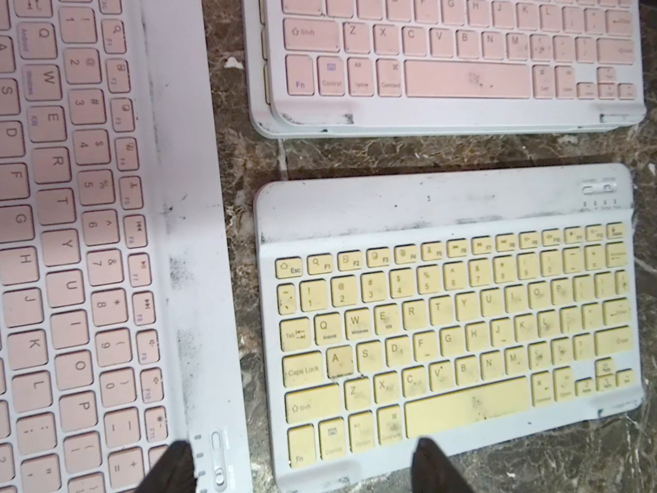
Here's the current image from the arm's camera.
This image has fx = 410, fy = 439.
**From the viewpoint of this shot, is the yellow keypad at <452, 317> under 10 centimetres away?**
No

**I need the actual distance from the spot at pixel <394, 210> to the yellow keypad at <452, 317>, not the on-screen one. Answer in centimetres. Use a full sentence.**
Measured in 3D, the distance from the spot at pixel <394, 210> to the yellow keypad at <452, 317> is 6.8 centimetres.

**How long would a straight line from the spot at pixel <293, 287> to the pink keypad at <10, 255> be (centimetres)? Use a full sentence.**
The distance of the spot at pixel <293, 287> from the pink keypad at <10, 255> is about 12.5 centimetres.

